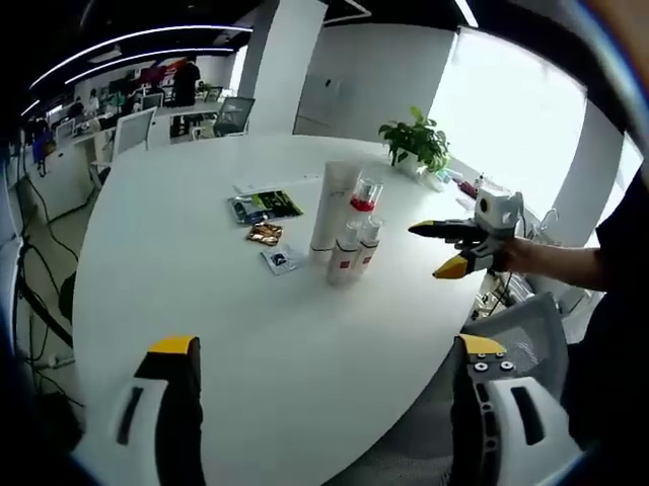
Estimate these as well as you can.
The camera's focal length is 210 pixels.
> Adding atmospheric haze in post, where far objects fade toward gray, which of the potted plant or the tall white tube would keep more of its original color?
the tall white tube
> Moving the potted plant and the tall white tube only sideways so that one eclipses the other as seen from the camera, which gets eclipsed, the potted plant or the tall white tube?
the potted plant
